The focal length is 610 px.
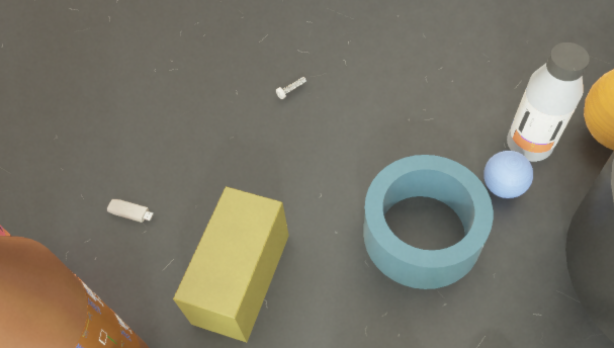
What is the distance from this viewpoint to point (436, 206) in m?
0.56

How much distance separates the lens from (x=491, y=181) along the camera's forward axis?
539 mm

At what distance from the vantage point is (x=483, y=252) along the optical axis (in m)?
0.53

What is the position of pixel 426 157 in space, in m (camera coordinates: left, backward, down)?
(-0.104, -0.531, -0.014)

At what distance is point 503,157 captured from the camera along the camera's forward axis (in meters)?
0.54

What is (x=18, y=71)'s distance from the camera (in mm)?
672

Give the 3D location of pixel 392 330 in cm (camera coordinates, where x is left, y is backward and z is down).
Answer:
(-7.1, -50.2, 12.9)

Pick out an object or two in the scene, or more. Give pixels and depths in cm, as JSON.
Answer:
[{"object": "plug", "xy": [129, 210], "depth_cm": 56.7}, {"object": "ball", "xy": [508, 174], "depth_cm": 52.7}, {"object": "bottle", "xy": [548, 102], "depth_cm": 50.6}]

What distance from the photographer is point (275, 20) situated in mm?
691

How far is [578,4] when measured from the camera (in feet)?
2.23

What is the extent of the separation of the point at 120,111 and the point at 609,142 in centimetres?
47.5

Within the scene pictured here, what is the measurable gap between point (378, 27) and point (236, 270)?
13.45 inches

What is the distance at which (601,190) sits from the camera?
1.490ft
